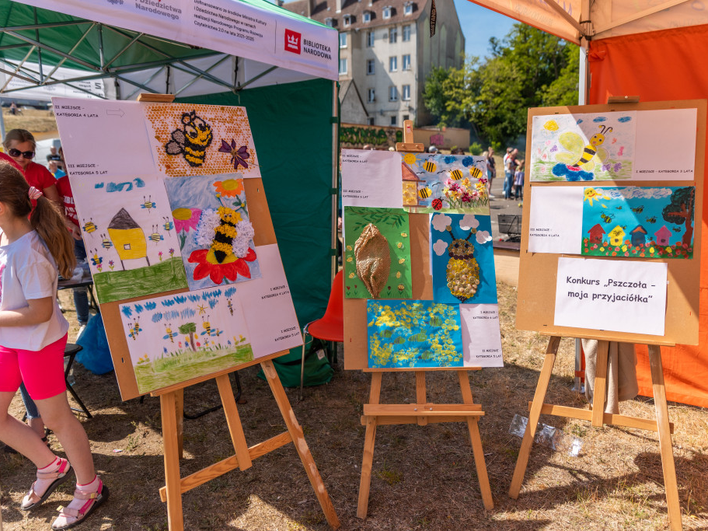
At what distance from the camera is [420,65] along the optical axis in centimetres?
3281

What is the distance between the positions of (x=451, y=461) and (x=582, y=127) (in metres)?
1.77

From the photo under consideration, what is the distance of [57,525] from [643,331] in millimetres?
2615

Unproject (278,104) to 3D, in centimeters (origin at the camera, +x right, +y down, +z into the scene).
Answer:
(-57, -121, 366)

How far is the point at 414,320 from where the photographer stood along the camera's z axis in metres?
2.14

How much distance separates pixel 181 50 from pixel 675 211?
12.7 ft

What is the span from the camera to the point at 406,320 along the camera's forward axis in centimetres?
213

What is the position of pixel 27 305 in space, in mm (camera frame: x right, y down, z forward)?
(-1225, 149, 1852)

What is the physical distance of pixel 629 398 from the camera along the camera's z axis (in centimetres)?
242

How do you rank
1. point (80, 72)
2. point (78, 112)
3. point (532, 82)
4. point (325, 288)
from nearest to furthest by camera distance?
point (78, 112)
point (325, 288)
point (80, 72)
point (532, 82)

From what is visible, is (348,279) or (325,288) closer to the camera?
(348,279)

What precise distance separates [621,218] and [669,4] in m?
1.50

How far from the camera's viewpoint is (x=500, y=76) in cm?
3093

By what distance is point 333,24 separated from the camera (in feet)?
112

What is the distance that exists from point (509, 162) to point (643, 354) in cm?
1107

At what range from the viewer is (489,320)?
7.01 feet

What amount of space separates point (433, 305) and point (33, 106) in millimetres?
32905

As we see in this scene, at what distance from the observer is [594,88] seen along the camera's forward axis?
3.02 metres

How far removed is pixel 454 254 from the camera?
7.16 feet

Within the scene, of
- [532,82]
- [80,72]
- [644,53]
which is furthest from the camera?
[532,82]

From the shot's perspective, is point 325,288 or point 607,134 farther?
point 325,288

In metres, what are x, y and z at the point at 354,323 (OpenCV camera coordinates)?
(0.00, 0.26, 2.13)

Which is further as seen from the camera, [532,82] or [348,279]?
[532,82]
